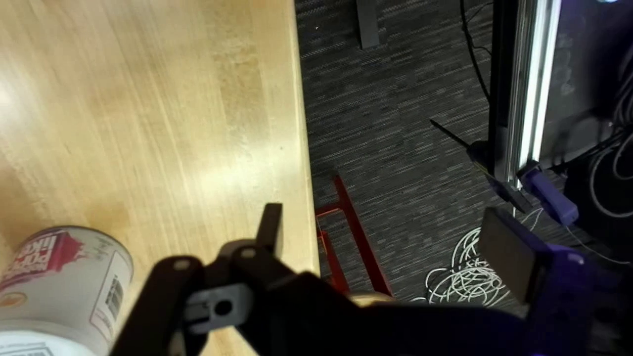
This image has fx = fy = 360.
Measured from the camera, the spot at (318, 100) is 1.31 meters away.
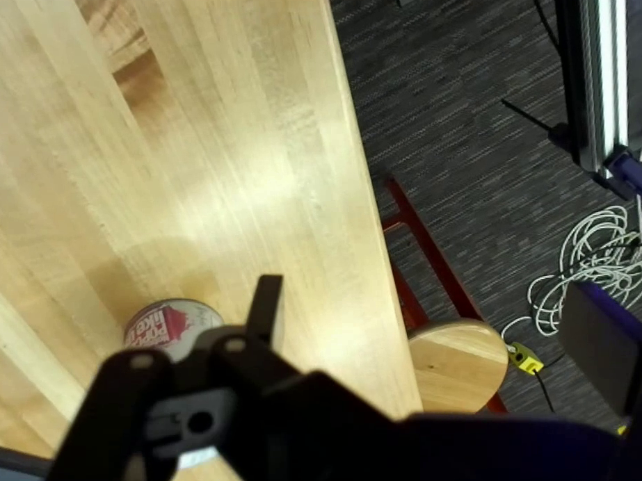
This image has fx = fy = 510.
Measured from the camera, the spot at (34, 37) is 0.27 meters away.
